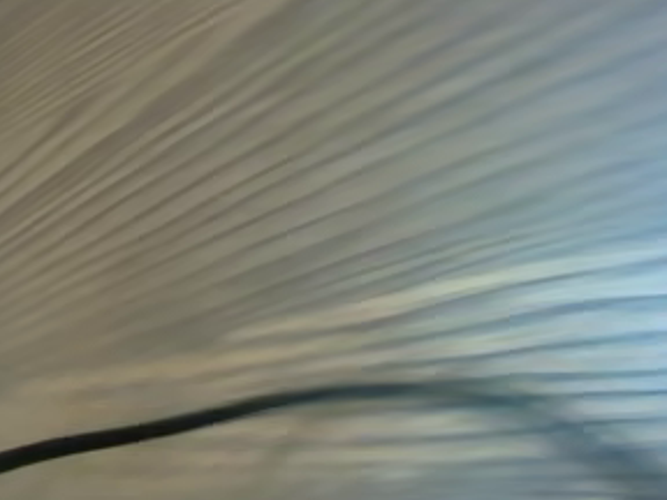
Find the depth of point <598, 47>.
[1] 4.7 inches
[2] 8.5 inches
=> 2
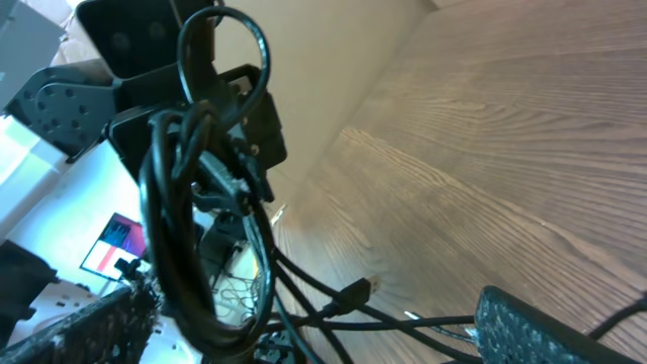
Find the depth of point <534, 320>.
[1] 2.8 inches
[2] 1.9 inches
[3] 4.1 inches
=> 1
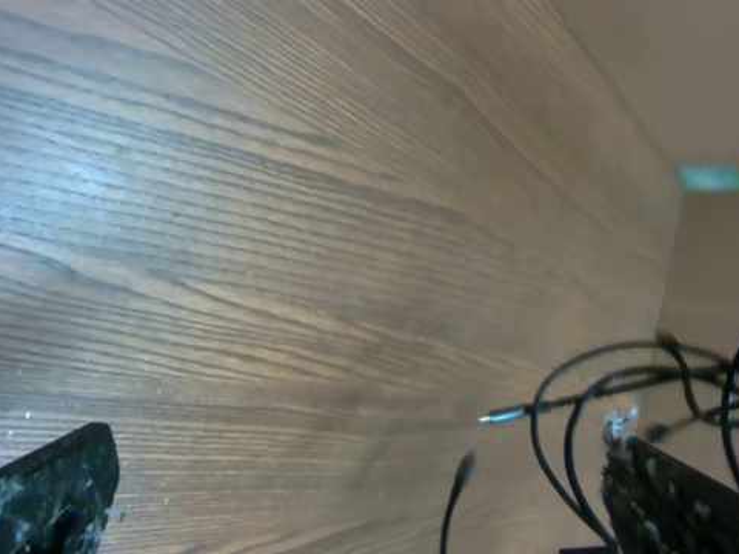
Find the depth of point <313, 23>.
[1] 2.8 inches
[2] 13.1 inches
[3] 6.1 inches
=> 2
